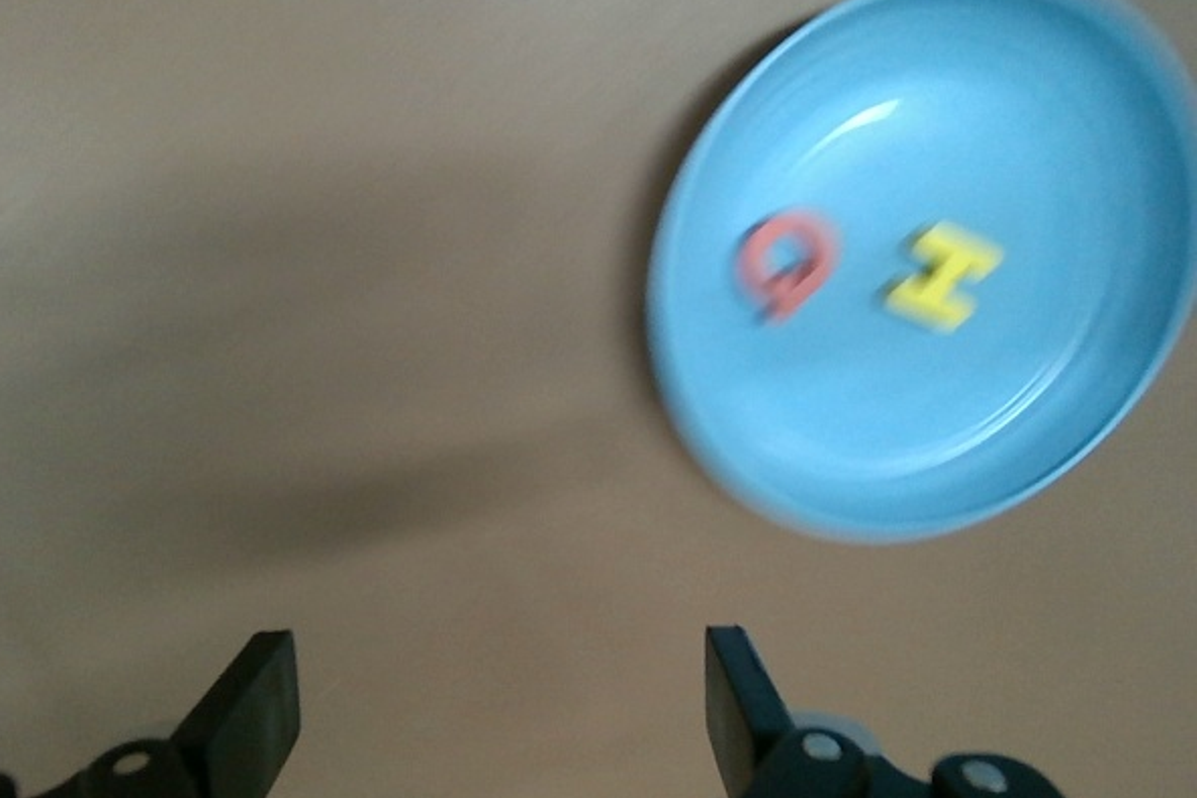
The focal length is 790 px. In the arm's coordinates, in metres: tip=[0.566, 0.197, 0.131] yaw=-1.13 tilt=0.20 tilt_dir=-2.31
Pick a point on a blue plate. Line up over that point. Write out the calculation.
Blue plate: pixel (987, 108)
Going straight down, the gripper lands at: (493, 415)
Gap right in the image ≈ 0.174 m
Gap up in the image ≈ 0.109 m
Image right, in the arm's axes = (cos(yaw), sin(yaw)) = (cos(-1.13), sin(-1.13)) = (0.427, -0.904)
Image up, in the arm's axes = (-sin(yaw), cos(yaw)) = (0.904, 0.427)
Move = gap right × image right + gap up × image up = 0.174 × (0.427, -0.904) + 0.109 × (0.904, 0.427) = (0.173, -0.111) m
New position = tip + move = (0.566, 0.197) + (0.173, -0.111) = (0.739, 0.086) m
Length of the move = √(0.173² + (-0.111)²) = 0.206 m
Lined up already (within 0.02 m)? 0.206 ≥ 0.02, so no
